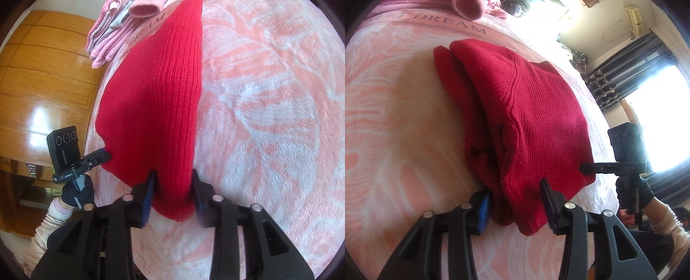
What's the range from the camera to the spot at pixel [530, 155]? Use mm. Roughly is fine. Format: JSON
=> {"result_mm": 109}
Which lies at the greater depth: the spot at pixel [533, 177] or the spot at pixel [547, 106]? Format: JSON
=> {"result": "spot at pixel [547, 106]"}
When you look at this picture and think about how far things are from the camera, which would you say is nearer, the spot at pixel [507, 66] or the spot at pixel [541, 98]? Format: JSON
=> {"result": "spot at pixel [507, 66]"}
